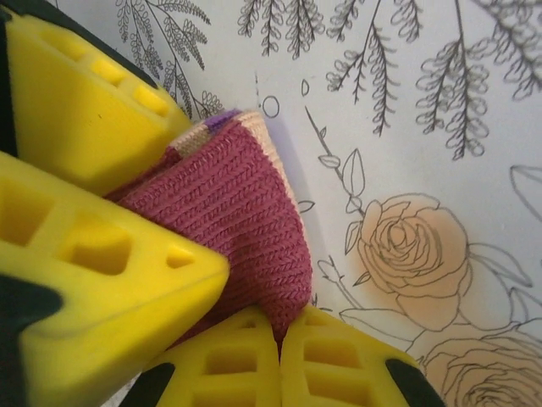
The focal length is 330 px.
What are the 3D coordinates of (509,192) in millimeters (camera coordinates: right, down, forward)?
(50, -3, 70)

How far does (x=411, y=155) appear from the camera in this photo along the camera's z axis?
0.079 m

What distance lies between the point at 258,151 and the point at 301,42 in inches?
1.30

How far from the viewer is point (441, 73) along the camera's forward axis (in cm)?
7.4

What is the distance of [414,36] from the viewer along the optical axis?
76 mm

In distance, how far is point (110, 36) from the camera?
0.131 meters

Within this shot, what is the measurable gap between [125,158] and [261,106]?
4.2 centimetres

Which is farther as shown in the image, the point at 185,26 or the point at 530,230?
the point at 185,26

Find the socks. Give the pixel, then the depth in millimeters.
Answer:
[249, 229], 85 millimeters

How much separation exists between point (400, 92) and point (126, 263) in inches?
2.75

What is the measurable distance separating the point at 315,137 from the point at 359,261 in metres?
0.036

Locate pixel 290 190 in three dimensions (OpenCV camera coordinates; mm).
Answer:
(4, -4, 87)

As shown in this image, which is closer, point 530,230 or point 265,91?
point 530,230

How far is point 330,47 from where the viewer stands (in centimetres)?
8.6

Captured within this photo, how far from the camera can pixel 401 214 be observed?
0.082 m

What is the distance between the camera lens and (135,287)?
0.050 m

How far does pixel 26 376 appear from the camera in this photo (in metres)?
0.041
